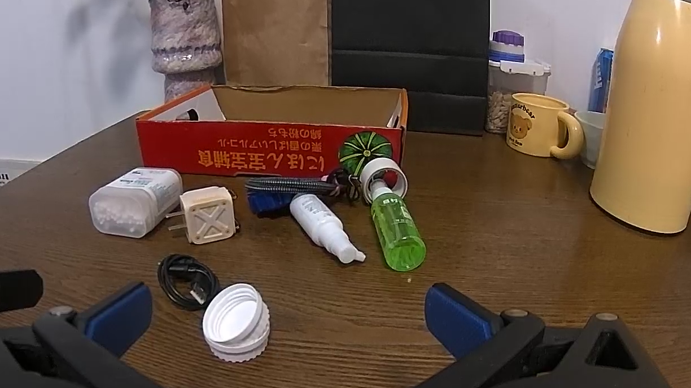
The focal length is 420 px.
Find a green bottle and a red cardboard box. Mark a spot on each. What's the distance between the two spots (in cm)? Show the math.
Green bottle: at (400, 238), depth ≈ 30.7 cm
Red cardboard box: at (221, 129), depth ≈ 47.4 cm
Gap across the image ≈ 19.3 cm
Depth gap = 47.4 − 30.7 = 16.7 cm
Total distance = √(gap across the image² + depth gap²) = √(19.3² + 16.7²) = 25.5 cm
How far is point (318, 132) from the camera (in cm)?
44.6
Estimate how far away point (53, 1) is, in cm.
85.7
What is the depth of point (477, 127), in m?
0.624
